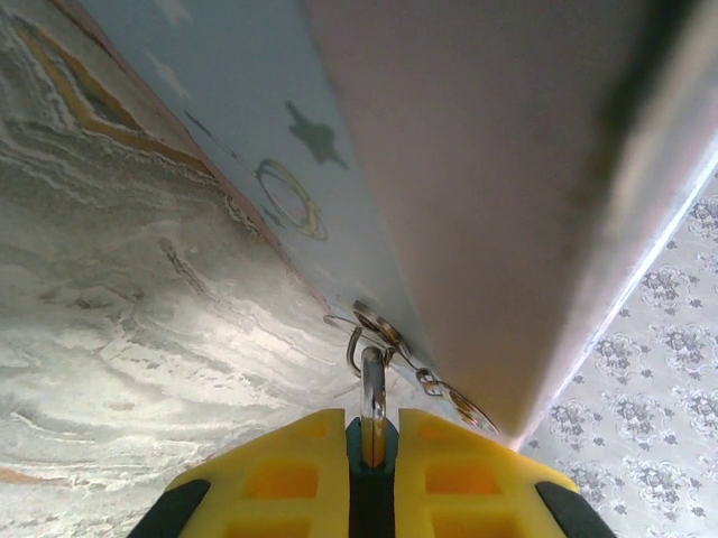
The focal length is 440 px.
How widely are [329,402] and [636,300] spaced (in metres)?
0.589

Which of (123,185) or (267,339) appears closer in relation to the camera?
(123,185)

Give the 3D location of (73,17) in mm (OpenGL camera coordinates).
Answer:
(-41, 36, -61)

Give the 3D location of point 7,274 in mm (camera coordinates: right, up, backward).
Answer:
(-59, -1, -72)

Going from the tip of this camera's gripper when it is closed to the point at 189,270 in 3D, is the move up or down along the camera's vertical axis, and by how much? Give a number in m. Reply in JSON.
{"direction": "up", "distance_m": 0.035}

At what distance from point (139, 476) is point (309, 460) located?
85mm

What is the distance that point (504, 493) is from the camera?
0.196 feet

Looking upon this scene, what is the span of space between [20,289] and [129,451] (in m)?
0.062

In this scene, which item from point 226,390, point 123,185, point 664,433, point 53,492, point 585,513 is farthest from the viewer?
point 664,433

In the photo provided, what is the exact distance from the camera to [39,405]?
3.53 inches

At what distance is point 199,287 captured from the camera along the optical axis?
0.106 meters

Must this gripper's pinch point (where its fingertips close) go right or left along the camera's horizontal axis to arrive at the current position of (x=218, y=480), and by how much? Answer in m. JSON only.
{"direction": "left", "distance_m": 0.022}

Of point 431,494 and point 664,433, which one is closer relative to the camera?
point 431,494

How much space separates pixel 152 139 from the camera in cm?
7.9

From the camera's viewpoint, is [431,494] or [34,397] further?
[34,397]

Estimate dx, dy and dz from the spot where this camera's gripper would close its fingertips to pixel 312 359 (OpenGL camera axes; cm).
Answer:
(-2.1, 0.1, -7.4)

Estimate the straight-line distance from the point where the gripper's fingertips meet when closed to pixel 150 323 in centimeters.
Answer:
5.6

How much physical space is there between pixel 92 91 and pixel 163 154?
0.016 meters

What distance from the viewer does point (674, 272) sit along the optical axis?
2.010 ft

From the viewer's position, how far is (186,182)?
0.290 ft

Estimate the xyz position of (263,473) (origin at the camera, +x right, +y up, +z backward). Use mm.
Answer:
(-16, -32, -69)

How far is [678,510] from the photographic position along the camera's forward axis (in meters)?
0.560

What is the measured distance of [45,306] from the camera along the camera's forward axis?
0.262ft

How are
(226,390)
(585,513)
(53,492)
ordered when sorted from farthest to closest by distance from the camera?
(226,390)
(53,492)
(585,513)

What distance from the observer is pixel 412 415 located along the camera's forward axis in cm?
8.5
